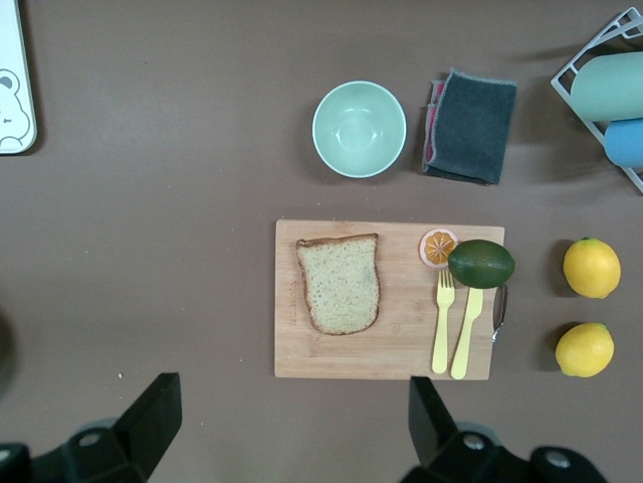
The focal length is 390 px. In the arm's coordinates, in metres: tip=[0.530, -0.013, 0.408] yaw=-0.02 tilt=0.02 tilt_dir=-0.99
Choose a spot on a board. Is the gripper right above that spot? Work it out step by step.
Board: at (301, 352)
Going straight down, the gripper lands at: (311, 251)
Gap right in the picture ≈ -0.017 m
Gap up in the picture ≈ -0.157 m
Picture right, in the arm's axes = (cos(yaw), sin(yaw)) = (cos(-0.02), sin(-0.02)) = (1.000, -0.020)
Picture up, in the arm's axes = (-sin(yaw), cos(yaw)) = (0.020, 1.000)
Move = gap right * picture right + gap up * picture up = -0.017 * (1.000, -0.020) + (-0.157) * (0.020, 1.000) = (-0.020, -0.157) m
Target = tip + move = (0.530, -0.013) + (-0.020, -0.157) = (0.510, -0.170) m
Length of the move = sqrt((-0.020)^2 + (-0.157)^2) = 0.158 m
Lined up (within 0.02 m)? 0.158 >= 0.02, so no
